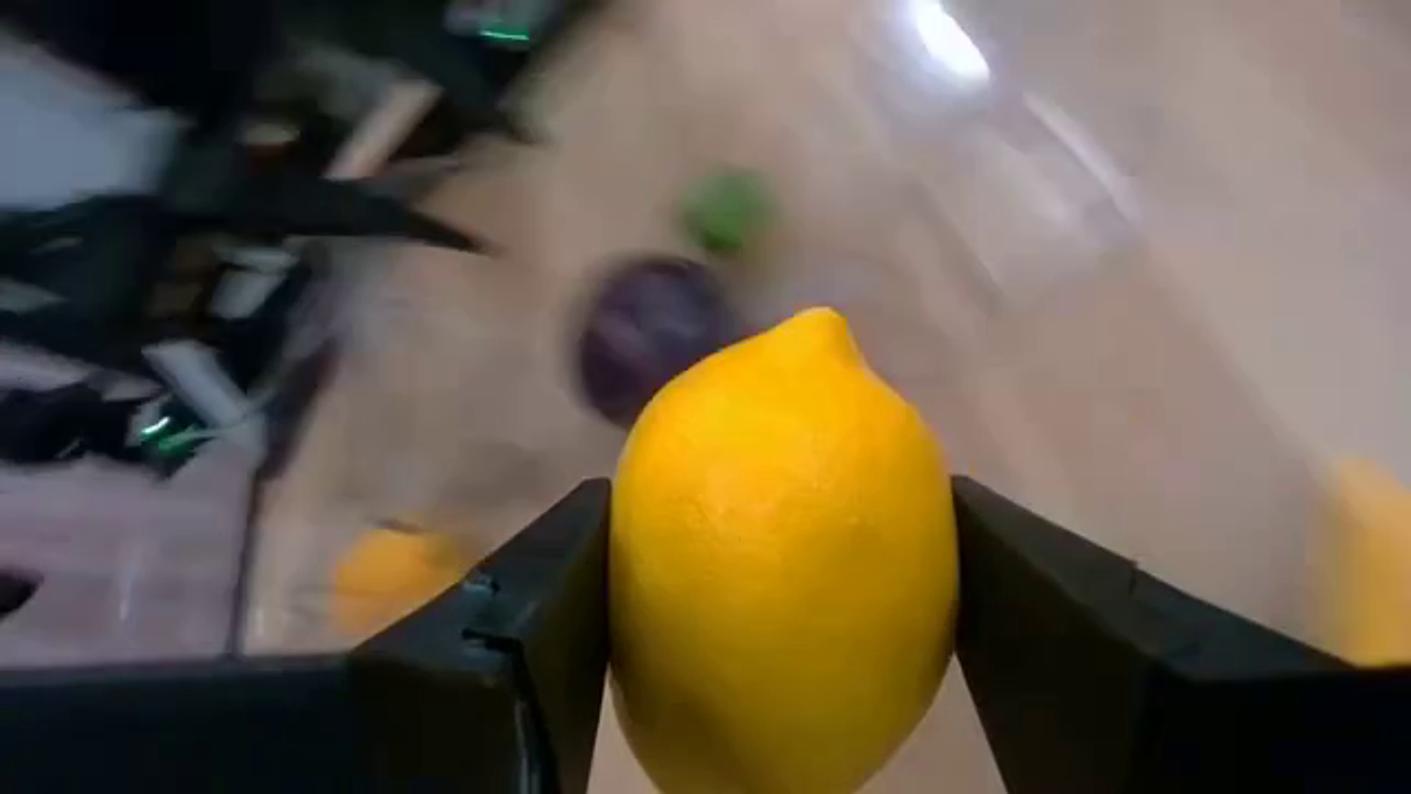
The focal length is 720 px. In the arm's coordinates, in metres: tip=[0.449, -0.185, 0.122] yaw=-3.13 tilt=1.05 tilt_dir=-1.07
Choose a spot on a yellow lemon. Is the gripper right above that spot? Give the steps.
Yellow lemon: pixel (785, 561)
Spot straight below the gripper: (771, 521)
Error right in the image ≈ 0.015 m
Error up in the image ≈ -0.014 m
Image right, in the arm's axes = (cos(yaw), sin(yaw)) = (cos(-3.13), sin(-3.13)) = (-1.000, -0.012)
Image up, in the arm's axes = (-sin(yaw), cos(yaw)) = (0.012, -1.000)
Move = error right · image right + error up · image up = 0.015 · (-1.000, -0.012) + (-0.014) · (0.012, -1.000) = (-0.015, 0.014) m
New position = tip + move = (0.449, -0.185) + (-0.015, 0.014) = (0.434, -0.171) m
Length of the move = √((-0.015)² + 0.014²) = 0.021 m
Lined up (within 0.02 m)? 0.021 ≥ 0.02, so no
